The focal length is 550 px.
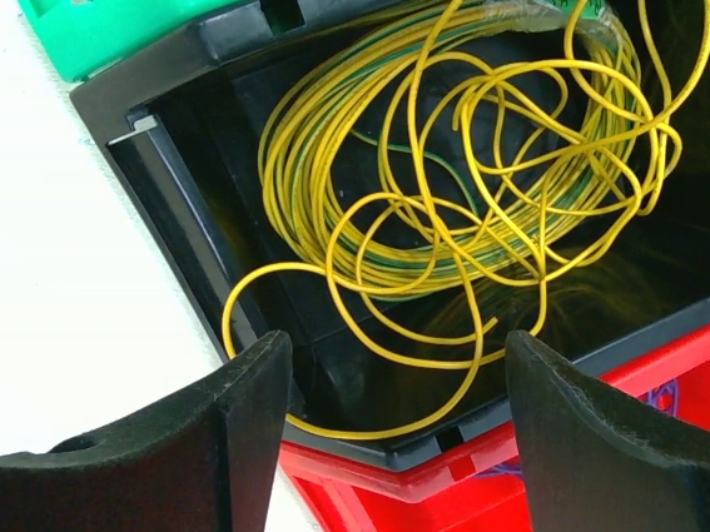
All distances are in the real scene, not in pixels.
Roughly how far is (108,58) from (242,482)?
0.327ft

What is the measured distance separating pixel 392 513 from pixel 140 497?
0.669ft

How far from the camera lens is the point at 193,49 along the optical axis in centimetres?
11.1

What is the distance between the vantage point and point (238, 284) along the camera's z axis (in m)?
0.158

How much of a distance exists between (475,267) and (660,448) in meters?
0.140

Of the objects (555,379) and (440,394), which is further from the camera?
(440,394)

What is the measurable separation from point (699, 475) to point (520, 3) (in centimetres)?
13.5

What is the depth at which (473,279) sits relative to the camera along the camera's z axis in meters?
0.206

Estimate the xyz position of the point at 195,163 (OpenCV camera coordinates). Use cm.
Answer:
(-4.4, -2.9, 15.9)

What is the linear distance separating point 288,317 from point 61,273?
7.9cm

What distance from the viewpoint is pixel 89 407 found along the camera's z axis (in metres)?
0.212

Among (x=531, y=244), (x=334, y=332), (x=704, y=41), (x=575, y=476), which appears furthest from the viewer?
(x=334, y=332)

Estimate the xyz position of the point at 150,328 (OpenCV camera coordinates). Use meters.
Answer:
(-0.075, 0.023, 0.207)

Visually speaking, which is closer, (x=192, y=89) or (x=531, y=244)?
(x=192, y=89)

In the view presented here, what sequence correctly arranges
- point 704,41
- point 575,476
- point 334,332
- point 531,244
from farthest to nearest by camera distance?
point 334,332
point 531,244
point 704,41
point 575,476

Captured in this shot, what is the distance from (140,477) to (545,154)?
17.8 cm

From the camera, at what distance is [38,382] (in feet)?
0.676

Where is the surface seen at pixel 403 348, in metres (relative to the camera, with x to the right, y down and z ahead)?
(0.017, 0.028, 0.185)

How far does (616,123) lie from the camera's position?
18.3 cm

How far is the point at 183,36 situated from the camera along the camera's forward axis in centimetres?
11.0

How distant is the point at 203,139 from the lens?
0.589 ft

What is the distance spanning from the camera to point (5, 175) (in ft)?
0.603

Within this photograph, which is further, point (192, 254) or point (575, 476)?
point (192, 254)
